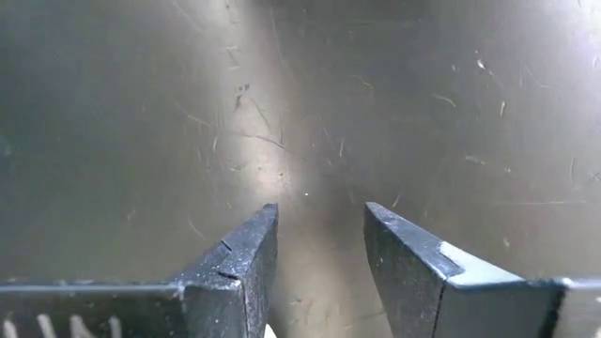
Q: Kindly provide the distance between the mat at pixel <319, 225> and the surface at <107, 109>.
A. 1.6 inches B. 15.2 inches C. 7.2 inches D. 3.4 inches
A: C
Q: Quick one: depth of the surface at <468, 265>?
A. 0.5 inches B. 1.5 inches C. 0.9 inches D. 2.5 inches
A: D
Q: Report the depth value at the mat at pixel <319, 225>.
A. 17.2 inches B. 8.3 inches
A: B
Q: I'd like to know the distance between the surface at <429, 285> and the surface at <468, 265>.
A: 0.4 inches
